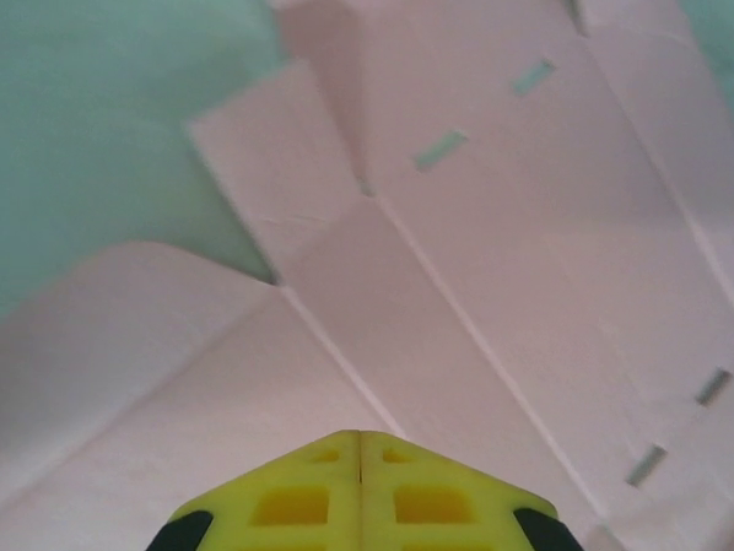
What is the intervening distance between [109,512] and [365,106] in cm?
13.5

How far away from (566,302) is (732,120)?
11.2cm

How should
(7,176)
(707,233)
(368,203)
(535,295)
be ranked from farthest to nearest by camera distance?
(707,233) > (535,295) > (368,203) > (7,176)

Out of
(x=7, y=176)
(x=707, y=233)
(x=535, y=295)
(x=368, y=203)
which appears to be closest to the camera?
(x=7, y=176)

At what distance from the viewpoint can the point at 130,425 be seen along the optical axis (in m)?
0.13

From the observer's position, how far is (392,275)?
15.1cm

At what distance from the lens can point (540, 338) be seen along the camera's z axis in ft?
0.56

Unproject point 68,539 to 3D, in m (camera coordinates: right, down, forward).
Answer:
(-0.078, 0.069, 0.122)

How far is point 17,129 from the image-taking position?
0.12 m

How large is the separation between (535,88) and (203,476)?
164 millimetres

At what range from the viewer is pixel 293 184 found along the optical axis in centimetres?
14.1

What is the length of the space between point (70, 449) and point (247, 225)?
0.07m

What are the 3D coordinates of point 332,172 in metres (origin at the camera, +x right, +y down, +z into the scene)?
(-0.011, -0.031, 0.144)

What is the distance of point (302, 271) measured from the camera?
5.59 inches

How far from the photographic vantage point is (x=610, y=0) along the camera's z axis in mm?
179

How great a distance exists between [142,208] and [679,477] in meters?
0.22

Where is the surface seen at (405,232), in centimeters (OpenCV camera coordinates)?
(1.2, -1.4, 15.3)

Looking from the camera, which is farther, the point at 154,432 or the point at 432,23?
the point at 432,23

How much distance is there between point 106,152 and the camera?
0.407ft

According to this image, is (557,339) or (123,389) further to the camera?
(557,339)

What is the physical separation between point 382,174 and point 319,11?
0.169 feet

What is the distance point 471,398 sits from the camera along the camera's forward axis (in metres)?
0.16

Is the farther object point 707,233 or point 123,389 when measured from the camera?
point 707,233
